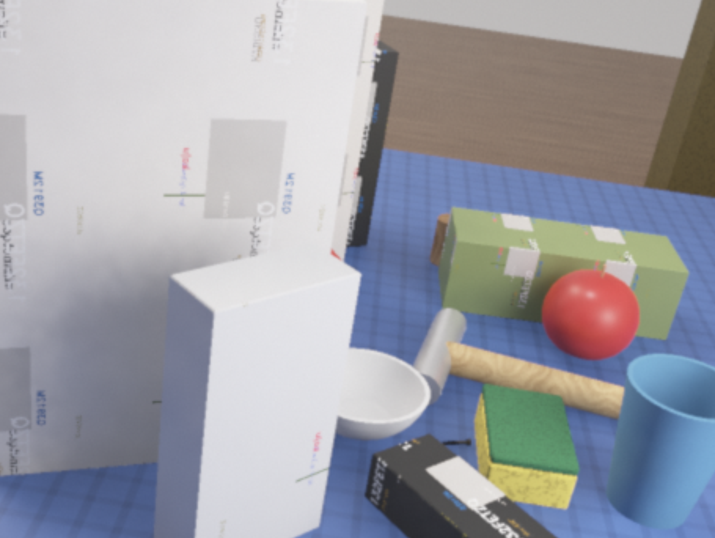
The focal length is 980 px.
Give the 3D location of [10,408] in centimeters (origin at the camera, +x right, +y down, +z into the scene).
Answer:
(-20.3, 8.1, 56.1)

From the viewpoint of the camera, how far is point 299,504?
561 mm

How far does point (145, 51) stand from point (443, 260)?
17.80 inches

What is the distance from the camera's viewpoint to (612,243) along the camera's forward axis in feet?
2.856

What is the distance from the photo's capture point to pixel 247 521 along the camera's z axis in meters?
0.536

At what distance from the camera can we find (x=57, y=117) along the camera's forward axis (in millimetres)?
493

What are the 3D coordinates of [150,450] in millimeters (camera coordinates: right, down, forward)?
(-131, 114, 608)

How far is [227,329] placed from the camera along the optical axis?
461 mm

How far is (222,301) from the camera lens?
1.512ft

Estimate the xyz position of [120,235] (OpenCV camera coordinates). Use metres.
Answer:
(-0.130, -0.019, 0.534)

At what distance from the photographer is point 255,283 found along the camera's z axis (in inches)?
18.95

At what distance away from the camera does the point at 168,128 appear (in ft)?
1.690

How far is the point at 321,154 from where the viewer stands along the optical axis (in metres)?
0.552
